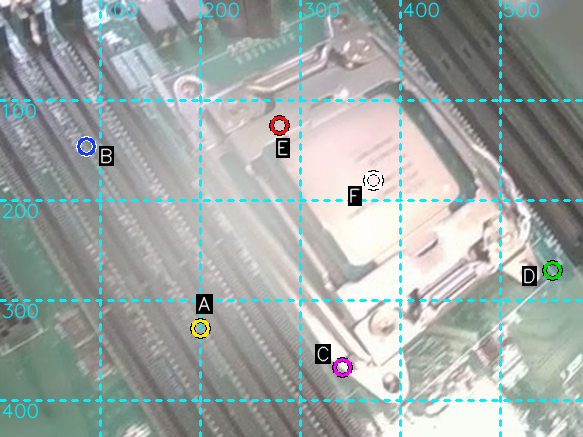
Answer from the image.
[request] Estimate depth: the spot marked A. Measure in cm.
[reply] 14.8
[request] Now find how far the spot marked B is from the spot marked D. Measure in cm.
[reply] 13.9
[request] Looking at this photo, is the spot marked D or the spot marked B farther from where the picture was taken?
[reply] spot marked D
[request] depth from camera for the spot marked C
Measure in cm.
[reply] 15.7
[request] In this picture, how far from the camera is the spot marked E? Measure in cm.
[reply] 16.8
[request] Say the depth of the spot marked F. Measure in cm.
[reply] 16.9
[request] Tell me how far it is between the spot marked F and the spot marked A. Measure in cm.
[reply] 6.1
